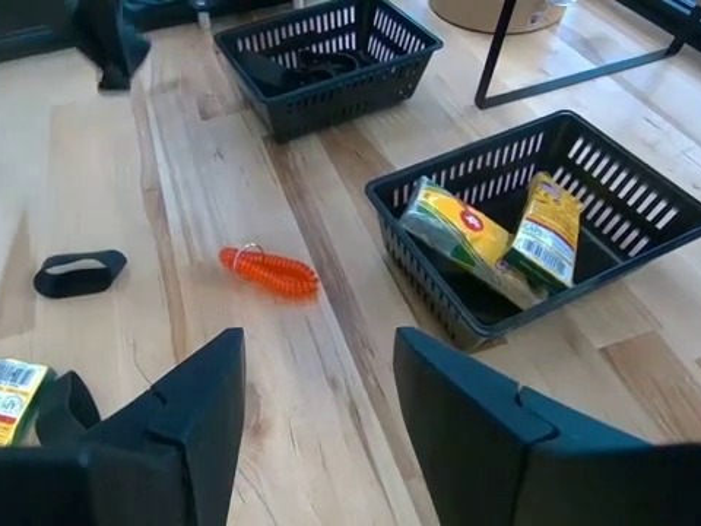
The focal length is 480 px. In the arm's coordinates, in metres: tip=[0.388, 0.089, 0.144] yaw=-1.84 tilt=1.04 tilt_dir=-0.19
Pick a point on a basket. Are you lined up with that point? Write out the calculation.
Basket: at (669, 219)
Where the gripper would land if it went straight down: (347, 499)
Gap right in the picture ≈ 0.193 m
Gap up in the picture ≈ 0.133 m
Picture right, in the arm's axes = (cos(yaw), sin(yaw)) = (cos(-1.84), sin(-1.84)) = (-0.266, -0.964)
Picture up, in the arm's axes = (-sin(yaw), cos(yaw)) = (0.964, -0.266)
Move = gap right × picture right + gap up × picture up = 0.193 × (-0.266, -0.964) + 0.133 × (0.964, -0.266) = (0.077, -0.221) m
Target = tip + move = (0.388, 0.089) + (0.077, -0.221) = (0.465, -0.132) m
Distance to move = √(0.077² + (-0.221)²) = 0.234 m
Lined up (within 0.02 m)? 0.234 ≥ 0.02, so no
